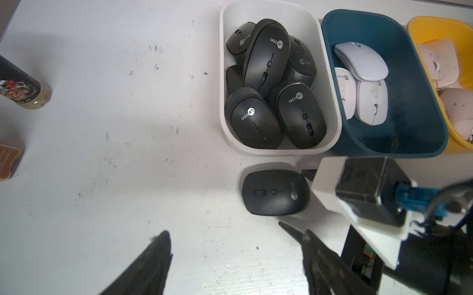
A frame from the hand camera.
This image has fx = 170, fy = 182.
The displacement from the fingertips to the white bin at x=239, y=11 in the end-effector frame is 7 millimeters right, 149 millimeters up and 280 millimeters forward.
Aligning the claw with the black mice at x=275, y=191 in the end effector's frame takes 55 millimeters right and 69 millimeters down.
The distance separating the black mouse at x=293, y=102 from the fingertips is 181 millimeters.
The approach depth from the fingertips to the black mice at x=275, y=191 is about 114 millimeters.
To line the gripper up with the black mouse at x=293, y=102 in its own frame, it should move 78 millimeters right and 34 millimeters up.
